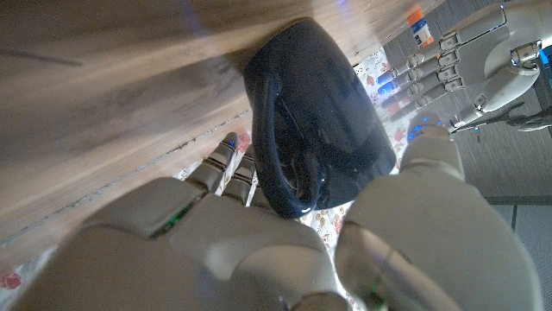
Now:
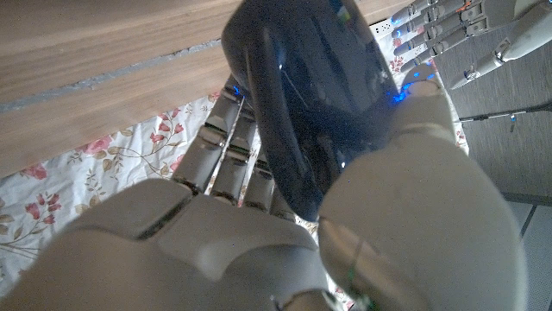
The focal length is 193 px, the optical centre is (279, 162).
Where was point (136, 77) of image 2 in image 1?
[139, 174]
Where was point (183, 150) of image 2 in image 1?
hidden
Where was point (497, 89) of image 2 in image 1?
[455, 106]
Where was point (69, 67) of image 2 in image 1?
[72, 196]
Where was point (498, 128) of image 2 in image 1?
[466, 139]
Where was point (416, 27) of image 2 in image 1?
[399, 85]
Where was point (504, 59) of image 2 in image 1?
[484, 110]
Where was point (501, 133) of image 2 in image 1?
[470, 144]
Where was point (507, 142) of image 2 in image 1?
[474, 151]
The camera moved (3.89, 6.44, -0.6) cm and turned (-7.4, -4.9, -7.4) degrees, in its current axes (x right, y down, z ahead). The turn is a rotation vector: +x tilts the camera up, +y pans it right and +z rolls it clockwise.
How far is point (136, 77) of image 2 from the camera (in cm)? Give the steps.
Same point in image 1: (139, 174)
Lens distortion: small, but non-square pixels can throw off triangulation
Estimated depth ~ 25.2 cm
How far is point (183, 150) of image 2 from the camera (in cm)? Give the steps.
Same point in image 1: hidden, so can't triangulate
Estimated depth ~ 48.3 cm
